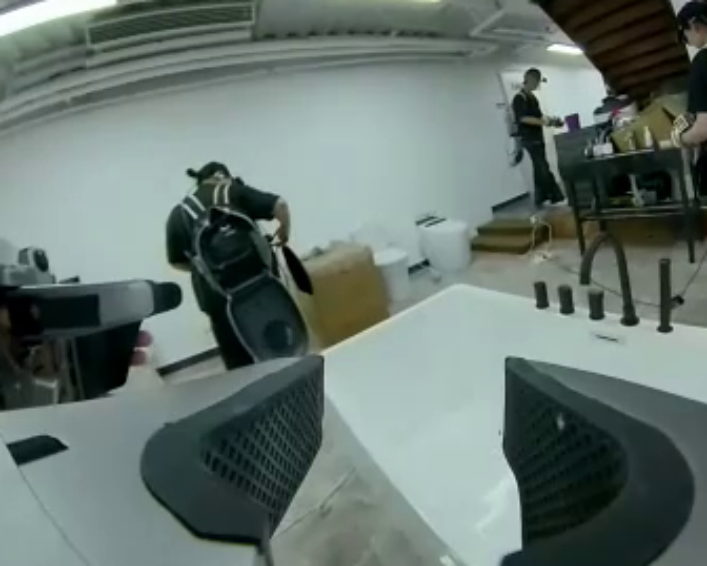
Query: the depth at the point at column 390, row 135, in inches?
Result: 129.1 in.
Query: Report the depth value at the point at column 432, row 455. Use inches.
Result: 24.5 in.
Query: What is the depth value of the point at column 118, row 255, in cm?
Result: 262.3 cm.
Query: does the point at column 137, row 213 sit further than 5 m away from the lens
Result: Nope.
